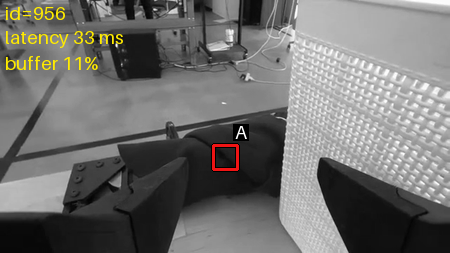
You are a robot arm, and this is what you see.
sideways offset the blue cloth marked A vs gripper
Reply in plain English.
Lining my fingers up with the blue cloth marked A takes a sideways move of 0.012 meters left.

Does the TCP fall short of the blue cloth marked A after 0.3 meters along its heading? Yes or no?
No.

